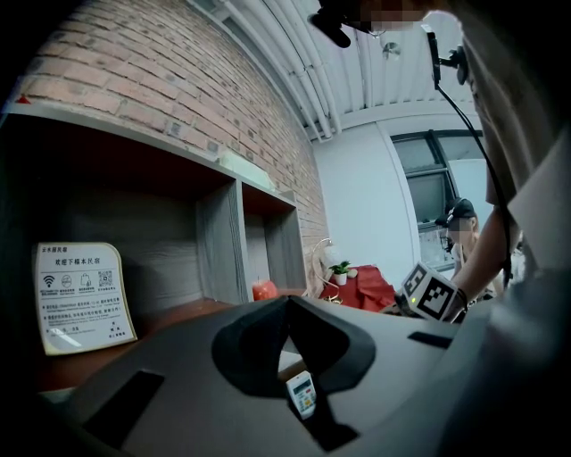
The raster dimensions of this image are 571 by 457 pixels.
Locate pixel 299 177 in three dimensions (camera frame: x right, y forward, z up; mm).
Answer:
(105, 980, 403)

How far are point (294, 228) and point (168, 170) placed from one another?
0.35 m

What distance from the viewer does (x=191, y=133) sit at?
258mm

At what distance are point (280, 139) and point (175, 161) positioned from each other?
2.706 feet

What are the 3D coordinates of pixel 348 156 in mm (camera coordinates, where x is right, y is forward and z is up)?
(881, 1652, 1031)

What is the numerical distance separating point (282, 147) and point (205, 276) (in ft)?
2.73

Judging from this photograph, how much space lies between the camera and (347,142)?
1654mm

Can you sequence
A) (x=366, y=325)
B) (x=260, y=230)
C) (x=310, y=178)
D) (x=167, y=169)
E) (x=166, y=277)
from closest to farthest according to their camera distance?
(x=366, y=325)
(x=167, y=169)
(x=166, y=277)
(x=260, y=230)
(x=310, y=178)

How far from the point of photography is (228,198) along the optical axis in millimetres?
206

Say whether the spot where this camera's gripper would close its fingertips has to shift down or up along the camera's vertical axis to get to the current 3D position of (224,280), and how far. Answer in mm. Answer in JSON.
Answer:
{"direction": "down", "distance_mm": 32}

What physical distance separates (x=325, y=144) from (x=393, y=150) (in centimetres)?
98.6

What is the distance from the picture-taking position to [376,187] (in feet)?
4.89

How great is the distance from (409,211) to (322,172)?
49.71 inches

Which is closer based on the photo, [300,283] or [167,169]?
[167,169]

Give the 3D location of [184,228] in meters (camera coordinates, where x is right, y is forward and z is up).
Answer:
(-0.200, 0.231, 0.002)

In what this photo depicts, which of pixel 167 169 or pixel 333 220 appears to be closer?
pixel 167 169

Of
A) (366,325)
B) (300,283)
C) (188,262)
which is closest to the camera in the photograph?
(366,325)

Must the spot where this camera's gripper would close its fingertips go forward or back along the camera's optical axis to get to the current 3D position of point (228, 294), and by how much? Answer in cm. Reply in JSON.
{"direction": "forward", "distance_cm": 9.3}

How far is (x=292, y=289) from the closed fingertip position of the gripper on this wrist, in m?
0.34

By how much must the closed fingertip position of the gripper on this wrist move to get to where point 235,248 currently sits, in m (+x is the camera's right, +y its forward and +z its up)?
(-0.083, 0.087, 0.025)

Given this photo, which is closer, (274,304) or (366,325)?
(366,325)

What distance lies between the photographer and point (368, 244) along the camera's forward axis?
5.023 ft

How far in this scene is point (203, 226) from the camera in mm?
237

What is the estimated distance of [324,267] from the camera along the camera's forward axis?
47.81 inches

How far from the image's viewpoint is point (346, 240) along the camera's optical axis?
165.8 cm

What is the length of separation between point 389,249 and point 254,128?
181.8 centimetres

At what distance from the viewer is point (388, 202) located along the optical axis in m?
1.43
